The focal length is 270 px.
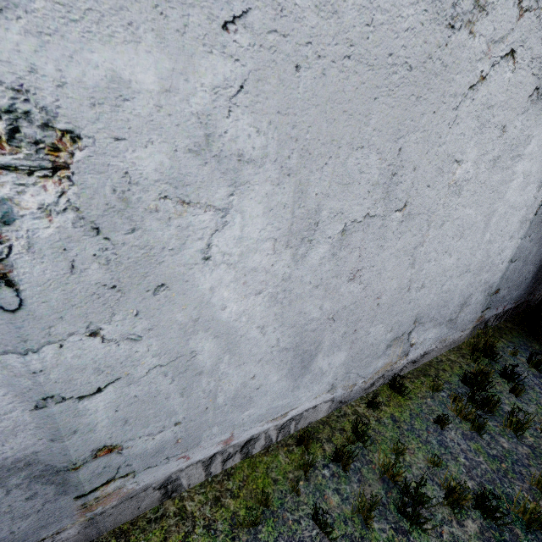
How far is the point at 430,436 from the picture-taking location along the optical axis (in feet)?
14.8

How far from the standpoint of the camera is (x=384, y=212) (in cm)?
307

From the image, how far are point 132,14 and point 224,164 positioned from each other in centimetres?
87

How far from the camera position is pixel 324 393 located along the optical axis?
4.27 m

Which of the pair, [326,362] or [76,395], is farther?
[326,362]

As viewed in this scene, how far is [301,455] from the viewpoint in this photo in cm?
394

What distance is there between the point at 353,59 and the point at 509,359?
24.9 ft

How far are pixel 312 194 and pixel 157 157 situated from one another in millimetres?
1316

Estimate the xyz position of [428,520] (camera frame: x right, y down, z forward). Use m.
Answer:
(1.87, 2.96, 3.21)

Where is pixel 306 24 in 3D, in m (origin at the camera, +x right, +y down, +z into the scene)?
(0.23, -1.65, 1.81)

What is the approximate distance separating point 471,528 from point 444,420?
1437mm

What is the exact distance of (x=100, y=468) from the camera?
8.59 ft

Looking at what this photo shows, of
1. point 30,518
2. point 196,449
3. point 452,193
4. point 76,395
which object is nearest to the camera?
point 76,395

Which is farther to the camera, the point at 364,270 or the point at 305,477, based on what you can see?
the point at 305,477

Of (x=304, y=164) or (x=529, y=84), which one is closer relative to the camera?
(x=304, y=164)

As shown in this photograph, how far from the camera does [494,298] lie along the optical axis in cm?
653

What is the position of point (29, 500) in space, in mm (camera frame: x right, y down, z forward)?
(-2112, 2008, 2367)

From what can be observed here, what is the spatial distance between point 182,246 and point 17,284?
39.1 inches

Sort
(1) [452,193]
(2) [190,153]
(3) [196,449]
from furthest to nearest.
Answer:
(1) [452,193] > (3) [196,449] > (2) [190,153]

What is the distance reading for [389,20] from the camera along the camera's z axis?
209 centimetres

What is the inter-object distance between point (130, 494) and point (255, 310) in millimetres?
2534

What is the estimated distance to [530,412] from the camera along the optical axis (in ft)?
16.8

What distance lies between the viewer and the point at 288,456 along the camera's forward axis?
400cm
